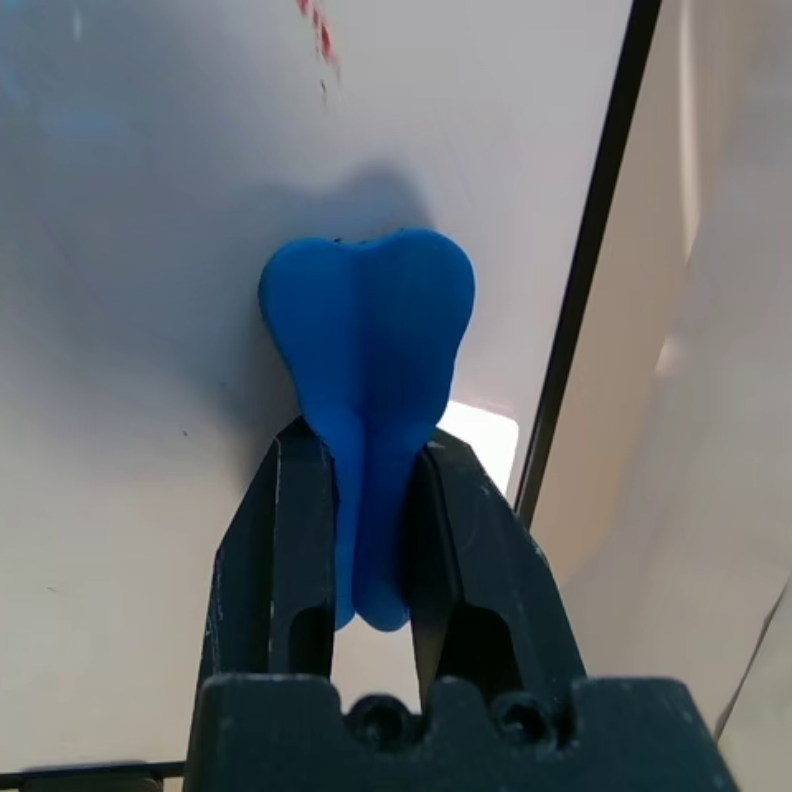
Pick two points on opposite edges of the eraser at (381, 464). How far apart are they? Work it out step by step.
Real size ≈ 6.7 cm
Endpoints: (363, 242), (396, 630)
Apparent size = sqrt((396 - 363)^2 + (630 - 242)^2) = 389 px
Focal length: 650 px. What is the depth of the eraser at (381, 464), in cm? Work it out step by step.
Depth = focal length * real size / apparent size = 650 * 6.7 / 389 = 11.2 cm
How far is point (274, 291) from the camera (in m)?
0.103
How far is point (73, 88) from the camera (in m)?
0.107
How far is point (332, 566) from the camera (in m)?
0.084
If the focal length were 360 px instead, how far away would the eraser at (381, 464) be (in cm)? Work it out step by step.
Depth = focal length * real size / apparent size = 360 * 6.7 / 389 = 6.2 cm
